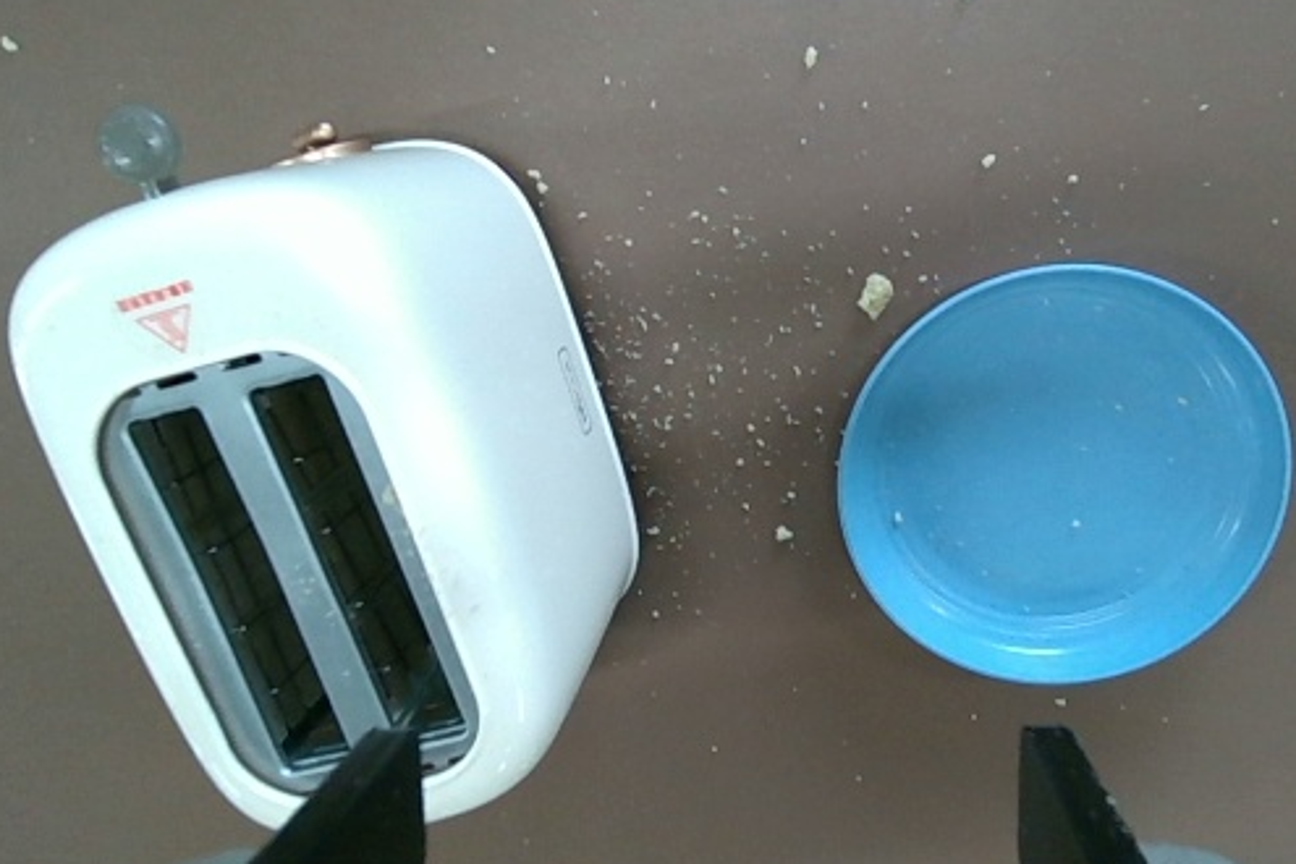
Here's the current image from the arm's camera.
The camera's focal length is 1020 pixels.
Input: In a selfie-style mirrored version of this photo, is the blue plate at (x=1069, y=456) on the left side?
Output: yes
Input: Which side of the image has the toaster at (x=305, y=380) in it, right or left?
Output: left
